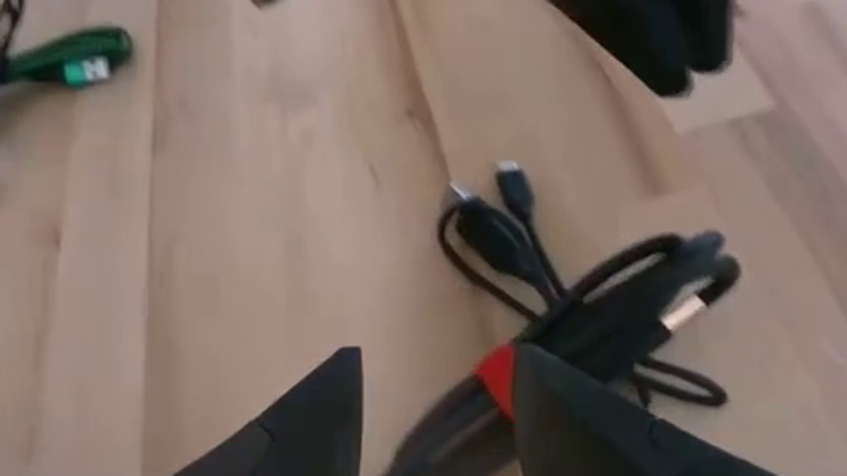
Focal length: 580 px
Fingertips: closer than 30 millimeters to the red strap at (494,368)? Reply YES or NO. NO.
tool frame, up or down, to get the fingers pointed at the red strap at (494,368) Down.
